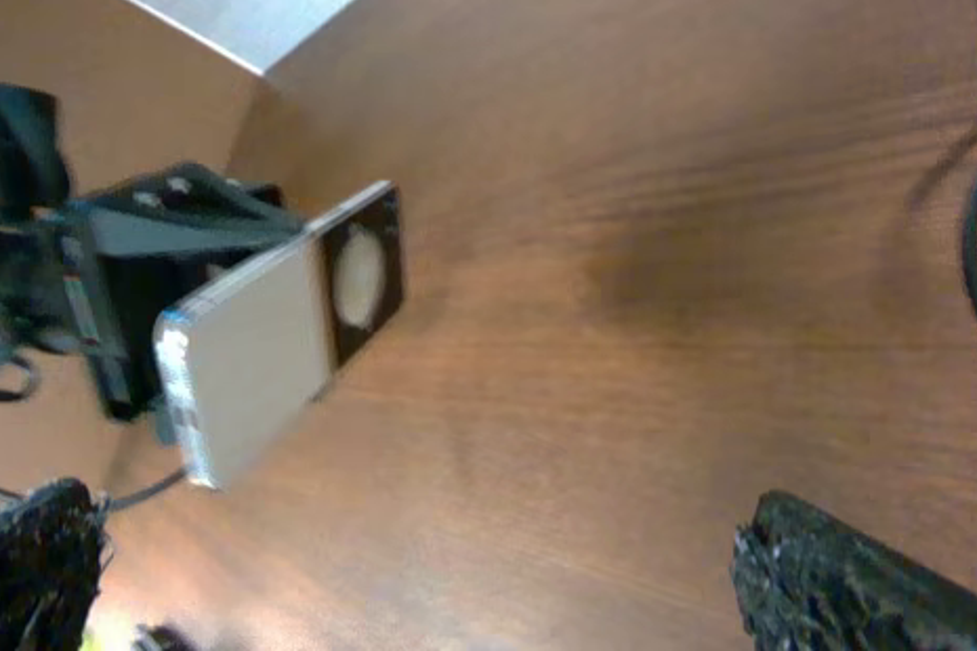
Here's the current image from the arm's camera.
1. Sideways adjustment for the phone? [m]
0.059m left, approximately.
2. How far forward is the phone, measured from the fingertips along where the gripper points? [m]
The phone: 0.153m.
